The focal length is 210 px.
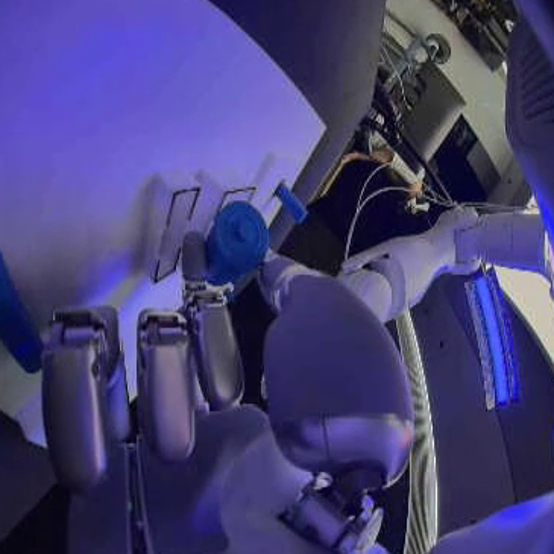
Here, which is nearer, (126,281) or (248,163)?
(126,281)

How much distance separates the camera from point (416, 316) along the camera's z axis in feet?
7.592

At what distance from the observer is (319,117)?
238mm

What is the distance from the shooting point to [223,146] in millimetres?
114

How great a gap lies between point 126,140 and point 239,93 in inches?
2.61

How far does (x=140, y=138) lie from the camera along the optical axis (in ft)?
0.203

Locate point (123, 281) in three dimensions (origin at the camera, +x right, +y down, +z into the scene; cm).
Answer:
(-9.1, 0.1, 9.9)

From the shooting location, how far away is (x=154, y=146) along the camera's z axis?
2.77 inches

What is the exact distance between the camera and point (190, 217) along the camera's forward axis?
0.108m

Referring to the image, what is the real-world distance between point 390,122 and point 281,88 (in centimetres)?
69.2

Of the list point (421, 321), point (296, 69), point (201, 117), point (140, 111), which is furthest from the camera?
point (421, 321)

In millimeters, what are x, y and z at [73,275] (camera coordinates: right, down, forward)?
(-90, -2, 61)

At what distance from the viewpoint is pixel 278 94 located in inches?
5.08

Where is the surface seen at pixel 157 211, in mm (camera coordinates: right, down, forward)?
(-60, -28, 90)

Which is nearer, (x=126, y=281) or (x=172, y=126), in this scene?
(x=172, y=126)

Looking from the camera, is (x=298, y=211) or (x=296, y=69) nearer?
(x=296, y=69)

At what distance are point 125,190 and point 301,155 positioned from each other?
0.780 ft

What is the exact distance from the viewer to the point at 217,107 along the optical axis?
90 millimetres

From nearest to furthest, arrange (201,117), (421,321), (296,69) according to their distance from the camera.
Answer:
(201,117), (296,69), (421,321)

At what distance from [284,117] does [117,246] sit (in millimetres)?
152

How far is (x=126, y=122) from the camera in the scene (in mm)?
53

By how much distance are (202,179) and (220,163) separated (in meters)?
0.023

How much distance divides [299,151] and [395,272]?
23.3 cm
